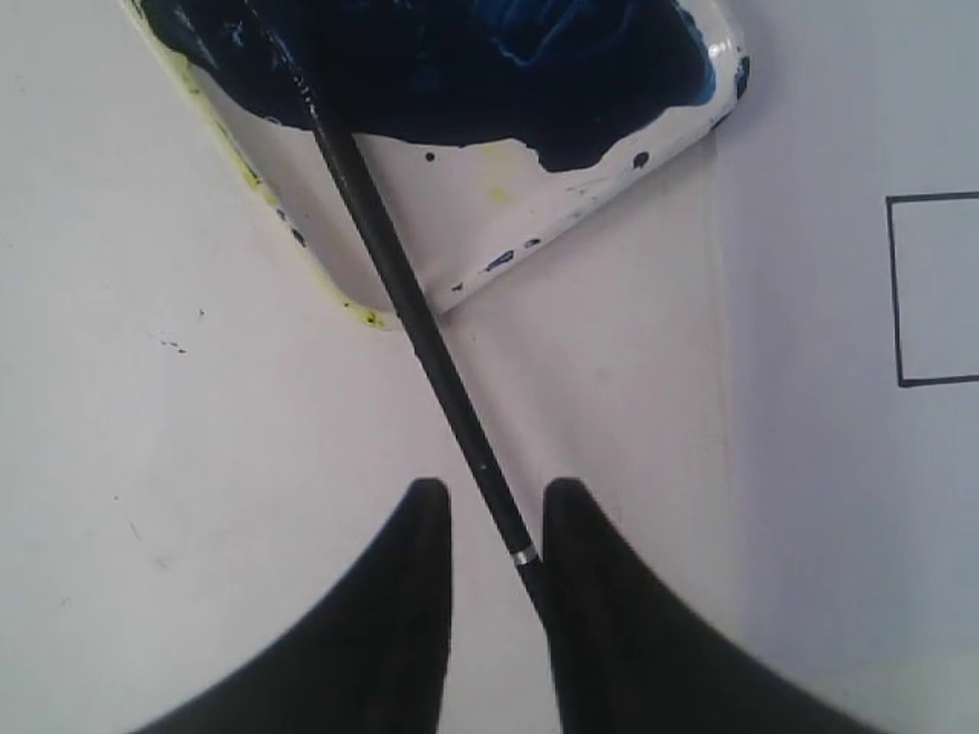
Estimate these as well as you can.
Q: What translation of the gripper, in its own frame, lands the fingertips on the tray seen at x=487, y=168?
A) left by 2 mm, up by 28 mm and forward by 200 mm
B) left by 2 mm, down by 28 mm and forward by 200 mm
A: A
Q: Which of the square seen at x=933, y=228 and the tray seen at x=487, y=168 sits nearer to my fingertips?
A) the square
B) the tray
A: B
